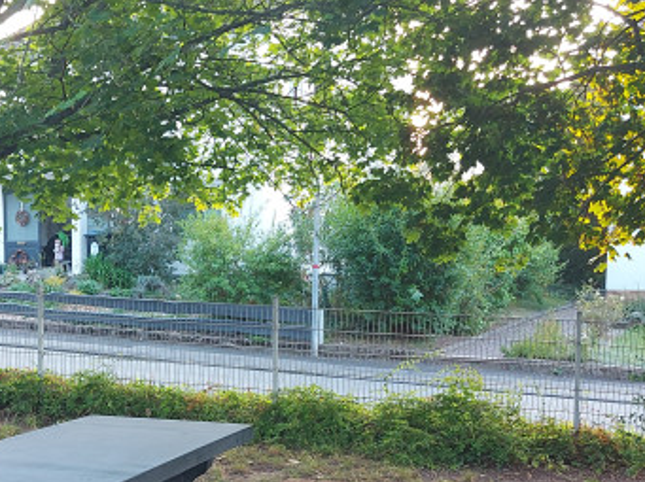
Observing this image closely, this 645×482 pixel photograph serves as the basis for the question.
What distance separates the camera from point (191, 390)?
10793 millimetres

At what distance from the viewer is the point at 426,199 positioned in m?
7.40

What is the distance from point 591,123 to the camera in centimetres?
762

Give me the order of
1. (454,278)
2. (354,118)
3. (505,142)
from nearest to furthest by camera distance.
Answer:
(505,142) < (354,118) < (454,278)

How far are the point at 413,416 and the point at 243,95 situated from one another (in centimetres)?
320

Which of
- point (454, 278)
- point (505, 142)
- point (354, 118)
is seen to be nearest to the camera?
point (505, 142)

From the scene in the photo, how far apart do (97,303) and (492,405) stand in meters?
5.04

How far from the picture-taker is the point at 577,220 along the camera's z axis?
764 centimetres

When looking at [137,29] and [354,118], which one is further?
[354,118]

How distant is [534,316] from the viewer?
33.7 ft

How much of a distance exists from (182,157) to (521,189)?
2.91 m

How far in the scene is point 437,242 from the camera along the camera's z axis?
7340 mm

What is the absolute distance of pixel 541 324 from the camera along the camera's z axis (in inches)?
399

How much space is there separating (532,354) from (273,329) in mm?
2339

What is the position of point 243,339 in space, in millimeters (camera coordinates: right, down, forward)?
(-776, 963, 10767)

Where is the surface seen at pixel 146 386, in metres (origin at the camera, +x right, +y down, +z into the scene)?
(-1.76, 1.45, 10.84)

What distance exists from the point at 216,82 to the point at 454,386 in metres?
3.42

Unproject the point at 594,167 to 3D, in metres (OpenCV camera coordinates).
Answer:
(1.63, -0.43, 7.12)

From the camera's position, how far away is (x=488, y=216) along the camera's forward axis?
7.19m

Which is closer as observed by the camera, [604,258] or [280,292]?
[604,258]

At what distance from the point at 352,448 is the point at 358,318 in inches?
48.1

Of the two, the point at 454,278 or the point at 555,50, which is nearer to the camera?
the point at 555,50

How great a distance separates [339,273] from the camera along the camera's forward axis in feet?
65.3
